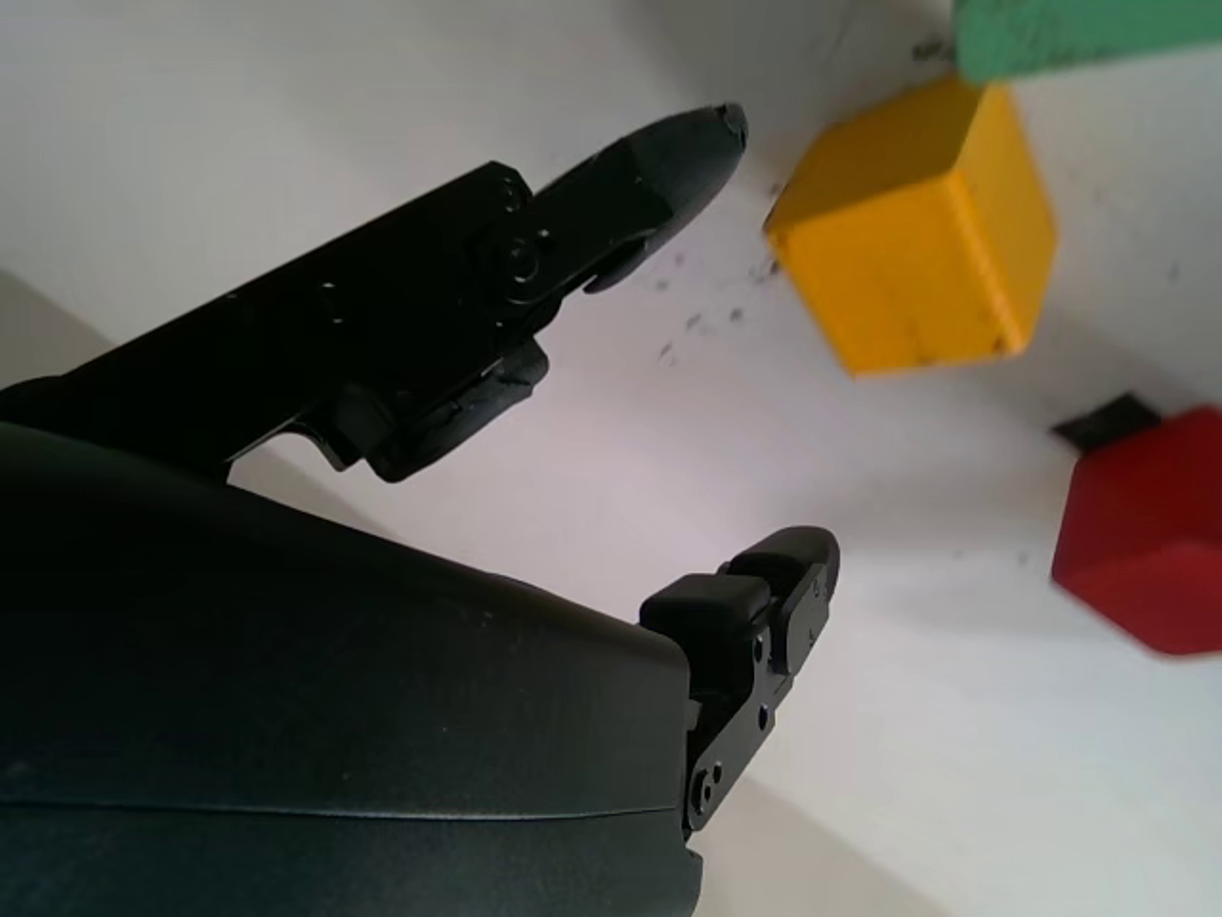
Quick one: is the yellow block at pixel 909,228 under 0.1 m wide?
A. No
B. Yes
-> B. Yes
Give the depth of the red block at pixel 1138,549 relative to the camera.
A. 0.20 m
B. 0.90 m
C. 0.42 m
-> A. 0.20 m
